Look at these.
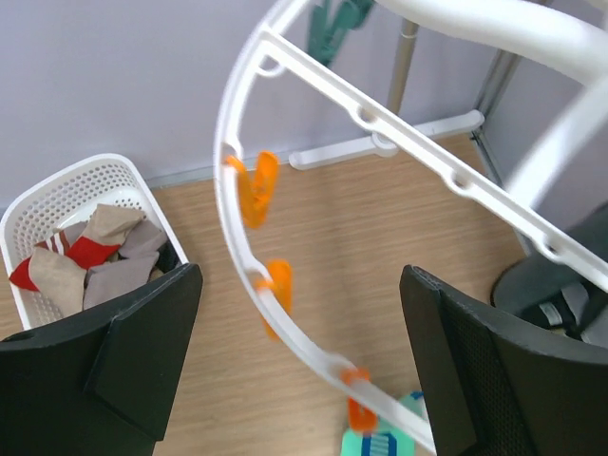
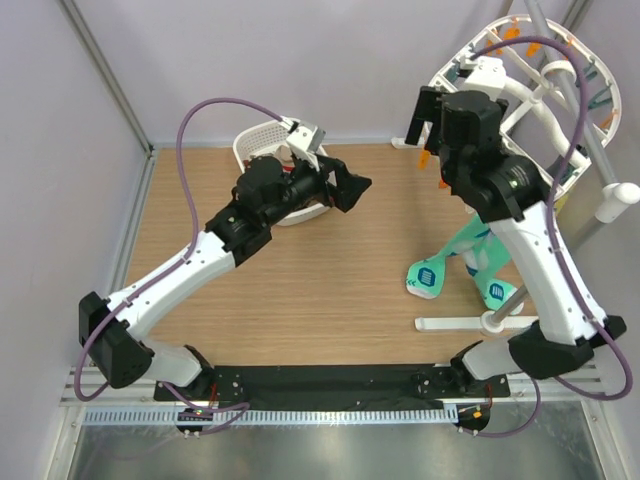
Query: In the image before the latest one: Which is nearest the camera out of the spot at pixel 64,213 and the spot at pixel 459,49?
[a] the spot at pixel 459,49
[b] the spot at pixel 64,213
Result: [a] the spot at pixel 459,49
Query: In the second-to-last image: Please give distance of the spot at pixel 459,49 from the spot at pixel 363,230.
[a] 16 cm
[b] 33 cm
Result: [b] 33 cm
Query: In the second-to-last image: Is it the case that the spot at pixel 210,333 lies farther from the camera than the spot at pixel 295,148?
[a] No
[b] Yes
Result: [a] No
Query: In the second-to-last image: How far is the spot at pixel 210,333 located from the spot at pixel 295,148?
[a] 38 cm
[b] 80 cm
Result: [a] 38 cm
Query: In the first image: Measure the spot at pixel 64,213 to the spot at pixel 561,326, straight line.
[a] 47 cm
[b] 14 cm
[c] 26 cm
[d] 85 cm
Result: [d] 85 cm
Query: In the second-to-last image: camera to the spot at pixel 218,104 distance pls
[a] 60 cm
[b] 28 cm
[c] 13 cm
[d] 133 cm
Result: [a] 60 cm
